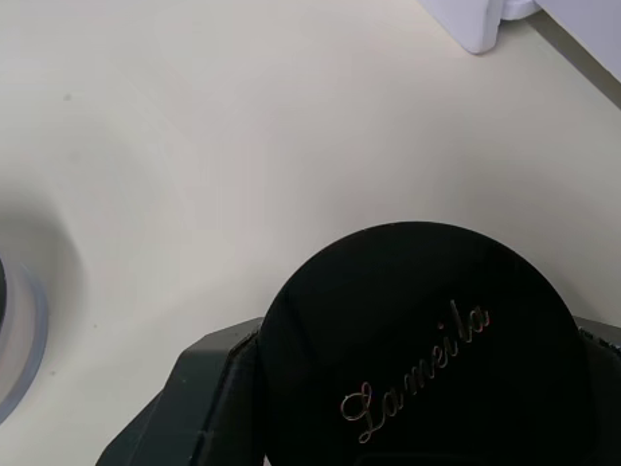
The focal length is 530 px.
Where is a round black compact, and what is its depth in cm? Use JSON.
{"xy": [425, 378], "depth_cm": 7.7}
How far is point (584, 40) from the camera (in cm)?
12.9
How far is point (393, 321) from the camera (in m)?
0.080
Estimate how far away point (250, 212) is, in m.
0.119
